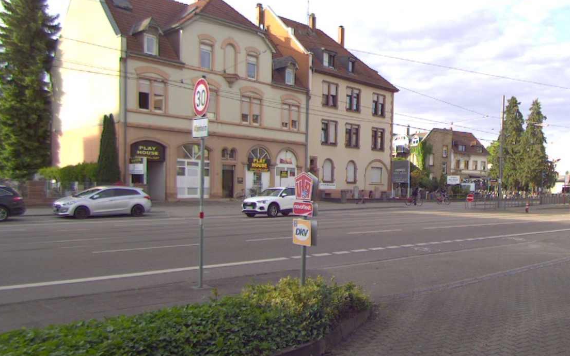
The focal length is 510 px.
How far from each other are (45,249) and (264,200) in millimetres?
14816

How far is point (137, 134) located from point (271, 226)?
19448 mm

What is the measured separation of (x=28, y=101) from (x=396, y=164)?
32.2 meters

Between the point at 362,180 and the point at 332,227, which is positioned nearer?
the point at 332,227

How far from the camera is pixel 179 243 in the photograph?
14.3 m

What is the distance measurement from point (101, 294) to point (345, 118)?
138 ft

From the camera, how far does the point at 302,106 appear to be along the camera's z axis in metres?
45.0

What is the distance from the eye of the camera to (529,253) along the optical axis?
40.8 feet

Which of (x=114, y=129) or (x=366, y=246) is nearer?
(x=366, y=246)

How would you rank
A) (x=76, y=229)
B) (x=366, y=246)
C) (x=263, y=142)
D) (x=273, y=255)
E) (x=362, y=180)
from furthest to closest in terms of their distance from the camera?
(x=362, y=180) → (x=263, y=142) → (x=76, y=229) → (x=366, y=246) → (x=273, y=255)

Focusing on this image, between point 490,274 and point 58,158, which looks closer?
point 490,274

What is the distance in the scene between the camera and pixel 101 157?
3396 centimetres

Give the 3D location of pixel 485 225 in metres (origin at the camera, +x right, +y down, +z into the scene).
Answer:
(8.77, 1.97, 21.14)

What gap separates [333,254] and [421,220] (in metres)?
11.4

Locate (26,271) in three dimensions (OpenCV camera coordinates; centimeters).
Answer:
(-470, 169, 1025)

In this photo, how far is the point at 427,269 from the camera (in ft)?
33.9

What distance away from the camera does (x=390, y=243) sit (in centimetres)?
1501

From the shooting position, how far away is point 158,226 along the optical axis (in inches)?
743

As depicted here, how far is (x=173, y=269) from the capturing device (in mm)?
10674

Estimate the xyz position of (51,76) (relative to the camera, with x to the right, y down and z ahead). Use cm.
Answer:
(-1770, -749, 4366)

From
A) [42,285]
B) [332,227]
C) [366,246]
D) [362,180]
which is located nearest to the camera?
[42,285]

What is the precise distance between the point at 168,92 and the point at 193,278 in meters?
29.7

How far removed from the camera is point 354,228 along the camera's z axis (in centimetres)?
1835
